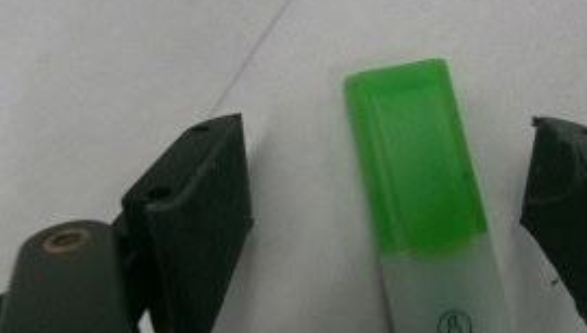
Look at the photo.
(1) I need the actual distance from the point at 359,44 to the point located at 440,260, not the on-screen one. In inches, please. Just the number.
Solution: 2.2
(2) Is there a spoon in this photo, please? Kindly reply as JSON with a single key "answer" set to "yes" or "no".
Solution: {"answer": "no"}
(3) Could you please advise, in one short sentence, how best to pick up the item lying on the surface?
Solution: Please grip it gently by its two long sides and lift it straight up.
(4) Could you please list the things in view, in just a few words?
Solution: Green-and-whitish plastic item, dark gripper jaws, pale surface
